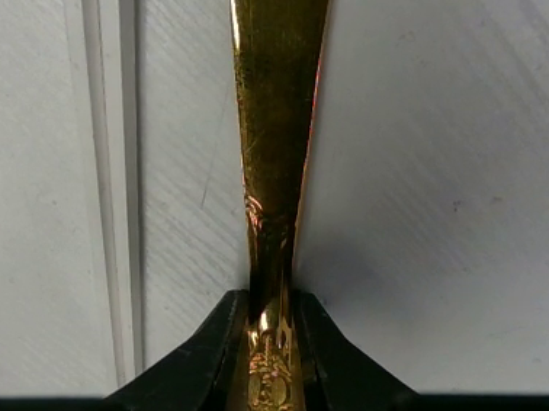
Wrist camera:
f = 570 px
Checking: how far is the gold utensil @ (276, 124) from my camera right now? 12 centimeters
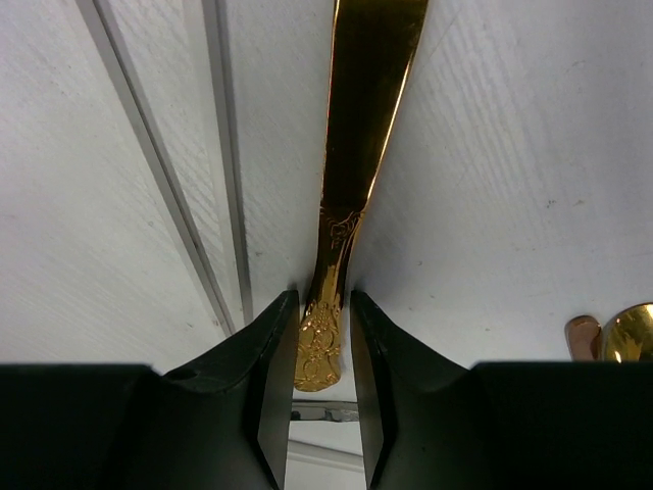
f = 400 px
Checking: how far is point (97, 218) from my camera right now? 13 centimeters
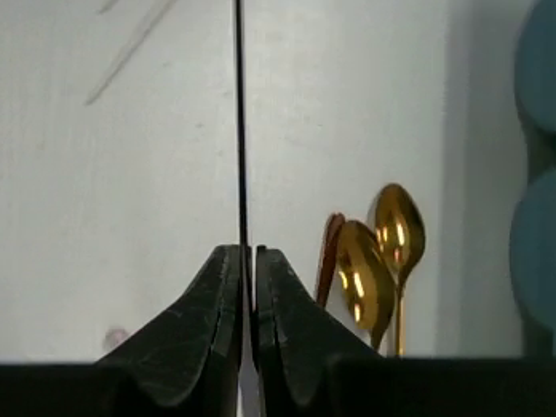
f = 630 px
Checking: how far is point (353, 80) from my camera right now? 39 centimeters
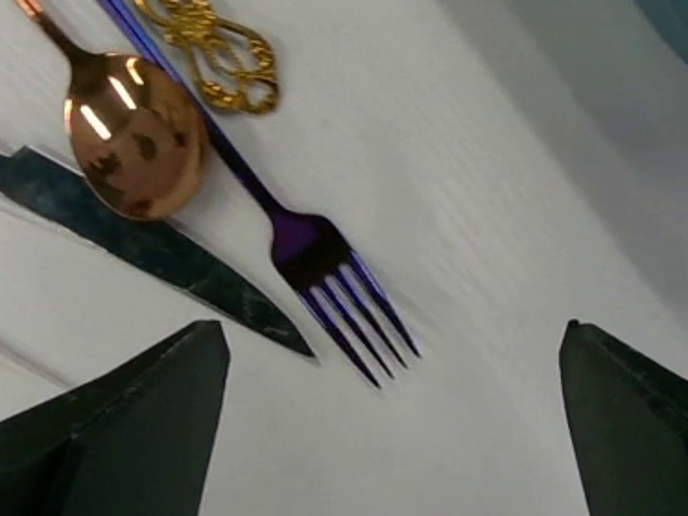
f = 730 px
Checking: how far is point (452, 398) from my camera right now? 25 centimeters
